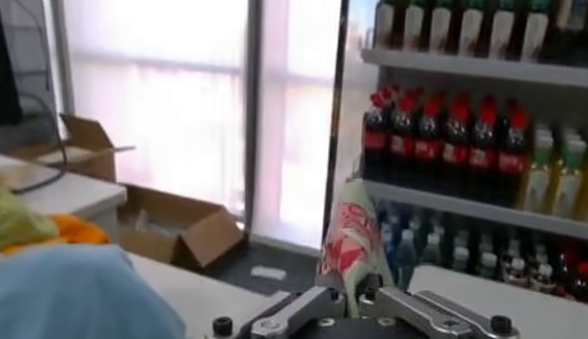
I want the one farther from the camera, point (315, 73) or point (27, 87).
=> point (27, 87)
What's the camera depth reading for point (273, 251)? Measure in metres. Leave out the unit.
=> 2.13
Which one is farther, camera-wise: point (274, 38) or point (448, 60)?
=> point (274, 38)
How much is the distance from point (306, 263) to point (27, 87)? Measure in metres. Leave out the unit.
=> 1.77
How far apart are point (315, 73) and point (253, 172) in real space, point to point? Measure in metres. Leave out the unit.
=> 0.57
